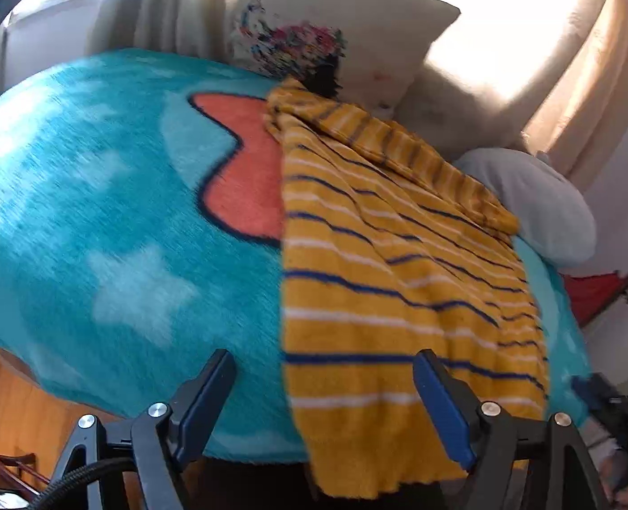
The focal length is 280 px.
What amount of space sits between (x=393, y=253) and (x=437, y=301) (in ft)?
0.145

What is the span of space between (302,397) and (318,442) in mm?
22

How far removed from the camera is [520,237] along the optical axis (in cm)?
44.6

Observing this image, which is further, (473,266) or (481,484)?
(473,266)

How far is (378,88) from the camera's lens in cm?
41.5

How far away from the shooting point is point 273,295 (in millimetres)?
138

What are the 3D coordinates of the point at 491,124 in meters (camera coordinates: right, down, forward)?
(0.398, -0.310, 0.479)

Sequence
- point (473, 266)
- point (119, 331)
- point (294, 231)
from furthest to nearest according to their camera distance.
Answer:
point (473, 266), point (294, 231), point (119, 331)

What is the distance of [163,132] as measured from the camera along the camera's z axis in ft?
0.651

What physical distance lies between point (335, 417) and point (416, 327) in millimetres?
65

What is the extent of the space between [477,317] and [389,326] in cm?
7.2

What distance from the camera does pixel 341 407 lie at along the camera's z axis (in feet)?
0.339

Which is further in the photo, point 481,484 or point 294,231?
point 294,231

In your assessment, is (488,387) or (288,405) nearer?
(288,405)

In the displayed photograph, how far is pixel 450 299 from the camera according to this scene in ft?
0.506

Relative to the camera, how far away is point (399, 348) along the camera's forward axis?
12.5cm

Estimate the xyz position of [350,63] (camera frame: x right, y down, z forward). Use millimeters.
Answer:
(55, -317, 369)

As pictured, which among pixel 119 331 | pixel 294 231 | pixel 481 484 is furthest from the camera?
pixel 294 231

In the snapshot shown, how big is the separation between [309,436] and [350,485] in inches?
1.29

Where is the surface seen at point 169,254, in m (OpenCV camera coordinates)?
(-0.075, -0.001, 0.129)

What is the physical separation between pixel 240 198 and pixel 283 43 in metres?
0.351

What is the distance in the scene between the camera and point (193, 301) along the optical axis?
119 mm

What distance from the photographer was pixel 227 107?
0.904 feet
